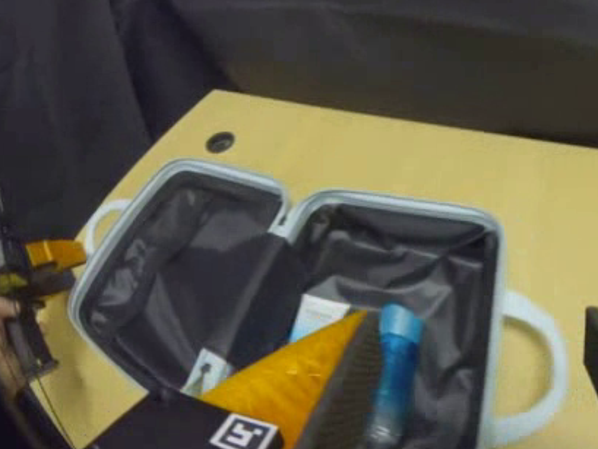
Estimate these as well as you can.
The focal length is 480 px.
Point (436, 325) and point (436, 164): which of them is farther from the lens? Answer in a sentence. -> The farther one is point (436, 164).
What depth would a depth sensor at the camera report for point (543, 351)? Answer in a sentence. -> It's about 38.8 centimeters away.
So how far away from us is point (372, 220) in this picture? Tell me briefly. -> About 54.4 centimeters from the camera.
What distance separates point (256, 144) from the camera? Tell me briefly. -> Approximately 74.2 centimeters.
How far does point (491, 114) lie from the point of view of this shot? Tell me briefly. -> Depth: 64.7 centimeters.
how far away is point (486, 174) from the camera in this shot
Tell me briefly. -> About 58.3 centimeters from the camera.
